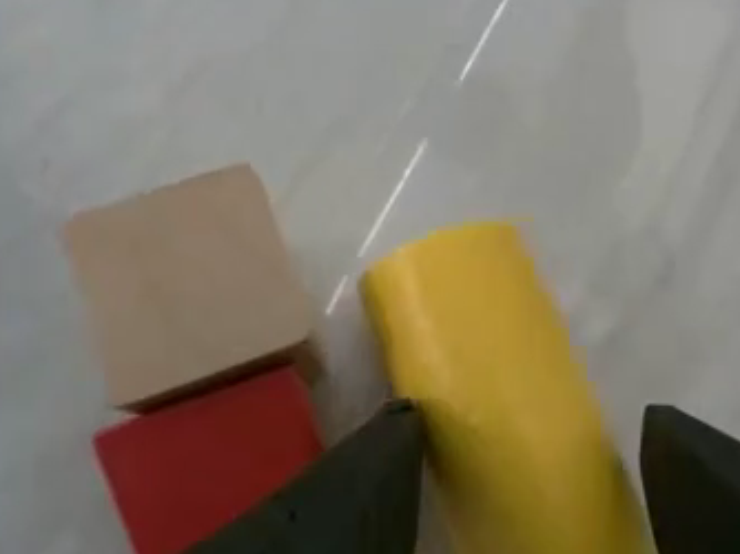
Is pulling the red block at <209, 466> to the right in the photo a way to move it away from the yellow cylinder at <499, 455>? no
Would a rightward swipe starting at the yellow cylinder at <499, 455>, as seen by the camera, head toward the tan cube at <187, 313>? no
